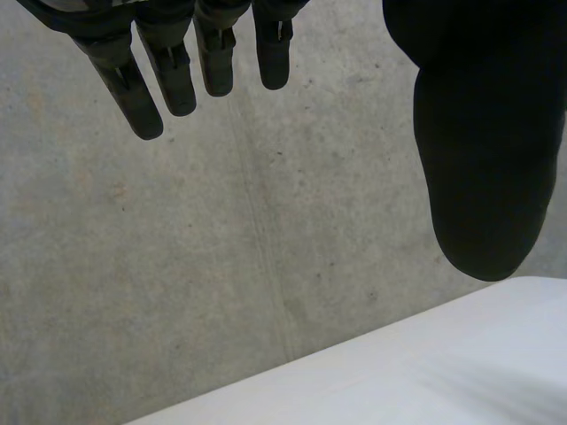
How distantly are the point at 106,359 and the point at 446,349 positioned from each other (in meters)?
0.594

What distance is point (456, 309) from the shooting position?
0.776 metres

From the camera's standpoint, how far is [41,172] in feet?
1.981

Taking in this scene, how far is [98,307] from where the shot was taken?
0.615 meters

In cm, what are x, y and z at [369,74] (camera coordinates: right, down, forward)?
(20.2, -33.4, 82.1)

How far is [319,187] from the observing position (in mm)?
762

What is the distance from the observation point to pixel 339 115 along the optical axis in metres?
0.790

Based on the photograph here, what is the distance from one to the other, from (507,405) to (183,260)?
1.781ft

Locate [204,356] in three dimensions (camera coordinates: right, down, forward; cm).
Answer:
(-15.3, 27.0, 66.3)

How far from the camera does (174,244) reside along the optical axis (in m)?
0.662

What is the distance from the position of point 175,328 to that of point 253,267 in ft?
0.611

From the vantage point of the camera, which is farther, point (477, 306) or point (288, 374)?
point (477, 306)

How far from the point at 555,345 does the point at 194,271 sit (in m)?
0.609

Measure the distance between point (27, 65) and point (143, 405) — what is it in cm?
64.3

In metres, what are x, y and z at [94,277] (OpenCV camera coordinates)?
(-0.339, 0.111, 0.617)

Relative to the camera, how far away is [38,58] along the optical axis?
0.614 meters

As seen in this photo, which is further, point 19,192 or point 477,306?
point 477,306

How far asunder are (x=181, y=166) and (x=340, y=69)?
427 mm

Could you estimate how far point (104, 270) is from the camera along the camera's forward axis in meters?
0.622

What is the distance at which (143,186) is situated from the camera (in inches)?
25.72
